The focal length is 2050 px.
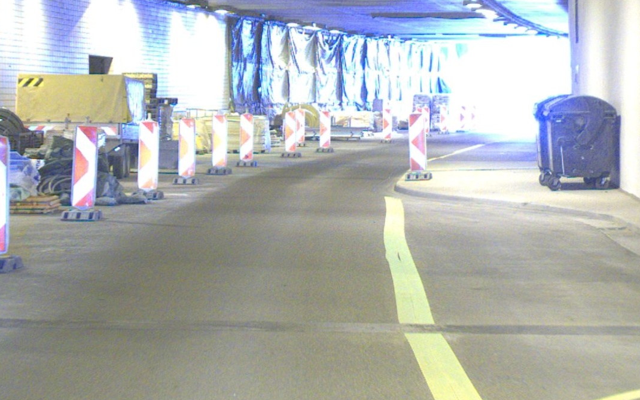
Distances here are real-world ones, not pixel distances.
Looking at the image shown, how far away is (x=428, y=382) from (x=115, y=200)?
18.1 m

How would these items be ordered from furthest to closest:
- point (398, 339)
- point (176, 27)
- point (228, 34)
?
point (228, 34)
point (176, 27)
point (398, 339)

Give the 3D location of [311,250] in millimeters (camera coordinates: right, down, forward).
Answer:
(-82, 515, 21147)

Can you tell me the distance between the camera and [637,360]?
1256cm

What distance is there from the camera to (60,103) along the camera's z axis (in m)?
37.4

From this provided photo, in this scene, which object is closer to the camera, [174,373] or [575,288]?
[174,373]

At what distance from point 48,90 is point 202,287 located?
835 inches

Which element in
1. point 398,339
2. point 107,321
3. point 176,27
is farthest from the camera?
point 176,27

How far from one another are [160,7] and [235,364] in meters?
45.6

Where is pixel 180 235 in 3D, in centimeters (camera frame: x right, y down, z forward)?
(-157, 40, 2299)

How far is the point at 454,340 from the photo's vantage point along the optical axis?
13.3 metres

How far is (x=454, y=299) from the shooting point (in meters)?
16.0

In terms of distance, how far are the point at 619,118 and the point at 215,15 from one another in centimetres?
3435

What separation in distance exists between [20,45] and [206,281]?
25072 mm

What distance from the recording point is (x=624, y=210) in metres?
27.2

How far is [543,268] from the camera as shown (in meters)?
19.3

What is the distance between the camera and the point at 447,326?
1411cm

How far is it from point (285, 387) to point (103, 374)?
1.02 metres

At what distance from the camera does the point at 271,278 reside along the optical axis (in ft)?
57.8

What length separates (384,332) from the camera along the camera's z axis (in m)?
13.8

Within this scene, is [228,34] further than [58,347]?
Yes

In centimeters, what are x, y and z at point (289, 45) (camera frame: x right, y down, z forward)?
(-113, -578, 7683)
